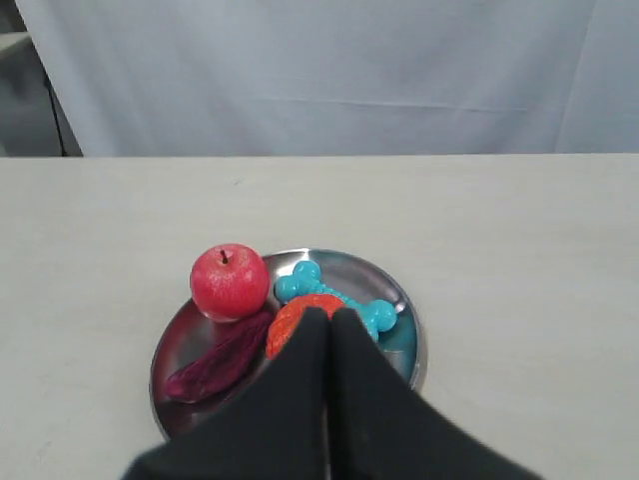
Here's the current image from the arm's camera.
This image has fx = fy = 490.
From the lens, the turquoise bone located at (301, 286) is about 20.5 inches away.
From the lens, the steel plate located at (405, 300) is about 19.4 inches away.
From the lens, the red apple located at (229, 281) is about 19.1 inches away.
From the lens, pixel (269, 93) is about 43.5 inches away.
From the lens, pixel (72, 25) is about 41.8 inches away.
From the lens, pixel (525, 150) is about 42.0 inches away.
In camera coordinates, pixel (321, 254) has a depth of 22.3 inches.
